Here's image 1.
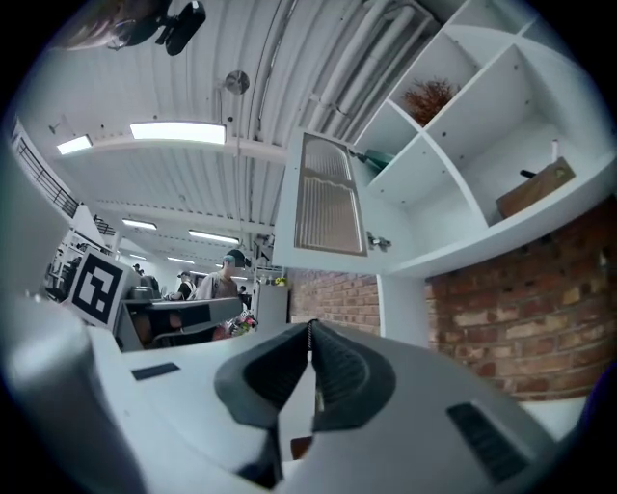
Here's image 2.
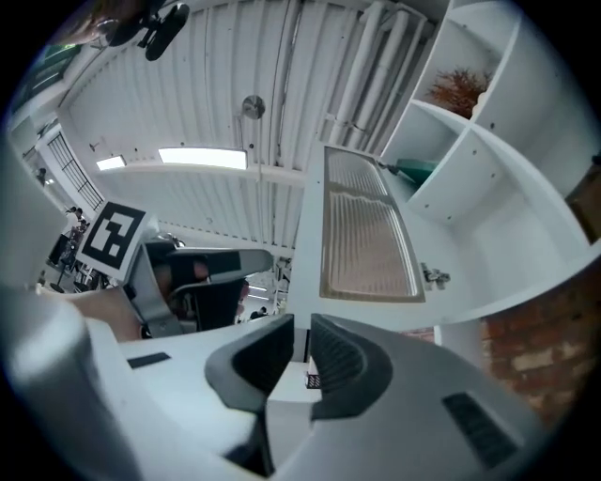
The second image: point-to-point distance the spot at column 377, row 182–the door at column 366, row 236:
0.8 ft
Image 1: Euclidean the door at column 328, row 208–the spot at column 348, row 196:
0.4 ft
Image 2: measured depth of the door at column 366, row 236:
0.9 ft
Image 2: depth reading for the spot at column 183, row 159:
3.8 ft
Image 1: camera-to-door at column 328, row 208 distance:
1.3 ft
